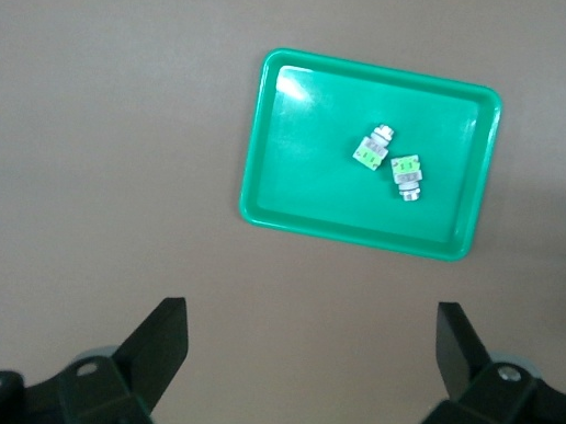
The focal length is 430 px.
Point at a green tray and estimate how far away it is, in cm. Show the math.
Location: (319, 102)
Edge pixels: (252, 133), (485, 177)
Apparent size = sqrt((485 - 252)**2 + (177 - 133)**2) = 237 px
Real size ~ 33.6 cm
Depth = focal length * real size / apparent size = 430 * 33.6 / 237 = 61.0 cm
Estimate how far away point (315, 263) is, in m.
0.640
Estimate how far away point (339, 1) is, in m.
0.597
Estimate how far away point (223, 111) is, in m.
0.615
